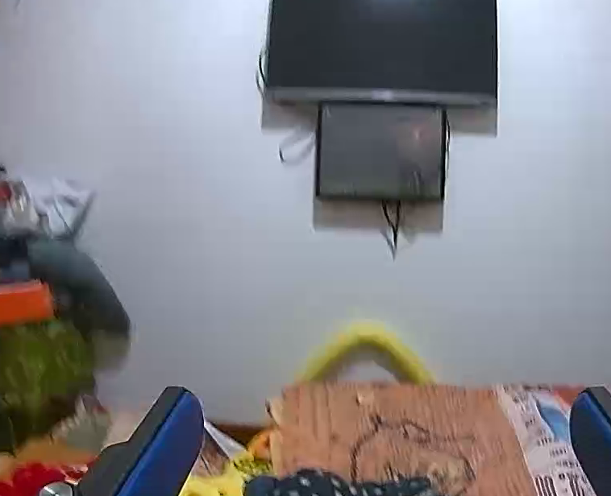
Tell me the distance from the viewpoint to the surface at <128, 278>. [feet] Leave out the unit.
6

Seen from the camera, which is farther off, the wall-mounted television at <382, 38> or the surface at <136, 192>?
surface at <136, 192>

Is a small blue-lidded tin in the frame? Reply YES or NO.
NO

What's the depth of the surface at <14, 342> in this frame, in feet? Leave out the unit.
4

